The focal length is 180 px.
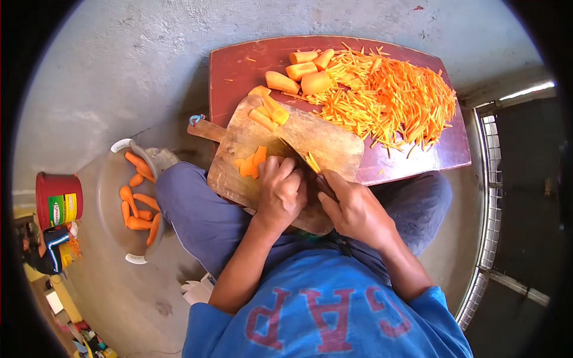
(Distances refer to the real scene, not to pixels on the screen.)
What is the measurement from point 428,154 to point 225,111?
57.1 cm

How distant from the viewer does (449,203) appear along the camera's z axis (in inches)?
14.30

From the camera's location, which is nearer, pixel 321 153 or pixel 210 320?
pixel 210 320

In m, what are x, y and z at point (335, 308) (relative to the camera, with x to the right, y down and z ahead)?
(0.064, 0.181, 0.225)

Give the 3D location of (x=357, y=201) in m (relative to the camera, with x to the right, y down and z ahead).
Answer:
(0.092, 0.020, 0.249)

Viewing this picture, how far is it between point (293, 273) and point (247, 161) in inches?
9.38

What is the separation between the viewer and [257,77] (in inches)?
15.04

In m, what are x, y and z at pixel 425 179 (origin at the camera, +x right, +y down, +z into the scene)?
(0.356, -0.023, 0.398)

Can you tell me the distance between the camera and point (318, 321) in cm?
20.4

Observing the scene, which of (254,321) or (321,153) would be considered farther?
(321,153)

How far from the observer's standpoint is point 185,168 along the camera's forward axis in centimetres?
33.1

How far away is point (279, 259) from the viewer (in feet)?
1.27

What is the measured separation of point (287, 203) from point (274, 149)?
0.427 feet

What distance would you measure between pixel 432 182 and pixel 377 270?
0.27 metres

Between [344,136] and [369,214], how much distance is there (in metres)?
0.20

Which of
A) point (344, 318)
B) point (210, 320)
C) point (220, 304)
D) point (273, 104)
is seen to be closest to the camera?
point (344, 318)

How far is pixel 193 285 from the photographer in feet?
2.79

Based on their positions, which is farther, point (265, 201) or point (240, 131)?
point (240, 131)

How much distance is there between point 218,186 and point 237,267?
17.0 cm

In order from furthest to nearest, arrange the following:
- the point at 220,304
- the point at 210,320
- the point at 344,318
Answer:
1. the point at 220,304
2. the point at 210,320
3. the point at 344,318

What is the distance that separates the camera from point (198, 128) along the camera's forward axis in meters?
0.36

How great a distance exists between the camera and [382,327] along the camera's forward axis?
168 mm

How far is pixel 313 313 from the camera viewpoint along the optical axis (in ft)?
0.72
